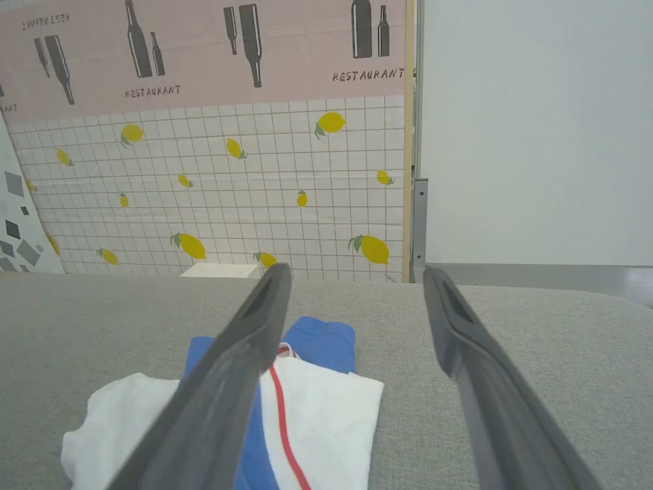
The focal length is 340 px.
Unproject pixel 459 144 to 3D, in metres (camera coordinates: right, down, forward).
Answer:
(0.399, -0.301, 0.986)

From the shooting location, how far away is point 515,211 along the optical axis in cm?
102.2

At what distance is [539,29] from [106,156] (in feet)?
4.251

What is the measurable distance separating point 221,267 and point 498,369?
1098 mm

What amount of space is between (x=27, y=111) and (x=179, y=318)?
3.653 ft

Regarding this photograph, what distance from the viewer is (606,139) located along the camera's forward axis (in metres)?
0.893

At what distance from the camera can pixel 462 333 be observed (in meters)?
0.077

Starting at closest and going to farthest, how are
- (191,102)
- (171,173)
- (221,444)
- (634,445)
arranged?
(221,444) < (634,445) < (191,102) < (171,173)

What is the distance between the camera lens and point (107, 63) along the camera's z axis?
3.084 ft

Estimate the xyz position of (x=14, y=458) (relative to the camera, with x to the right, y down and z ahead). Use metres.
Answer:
(-0.239, 0.164, 0.256)

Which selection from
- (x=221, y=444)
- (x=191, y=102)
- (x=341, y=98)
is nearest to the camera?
(x=221, y=444)

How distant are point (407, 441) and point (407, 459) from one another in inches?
0.53

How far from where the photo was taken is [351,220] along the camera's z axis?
962 millimetres

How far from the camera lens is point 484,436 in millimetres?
62

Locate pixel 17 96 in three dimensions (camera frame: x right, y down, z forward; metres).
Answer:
(-0.958, -0.461, 1.043)

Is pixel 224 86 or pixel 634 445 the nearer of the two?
pixel 634 445

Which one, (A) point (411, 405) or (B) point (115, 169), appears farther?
(B) point (115, 169)

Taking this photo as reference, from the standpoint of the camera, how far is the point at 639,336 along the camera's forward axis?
12.57 inches

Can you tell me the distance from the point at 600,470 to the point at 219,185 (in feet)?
3.293

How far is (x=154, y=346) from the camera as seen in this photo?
36.9 cm

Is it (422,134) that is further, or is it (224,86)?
(422,134)

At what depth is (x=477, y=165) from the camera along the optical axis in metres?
0.995

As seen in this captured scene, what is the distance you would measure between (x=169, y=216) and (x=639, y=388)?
1.149 meters
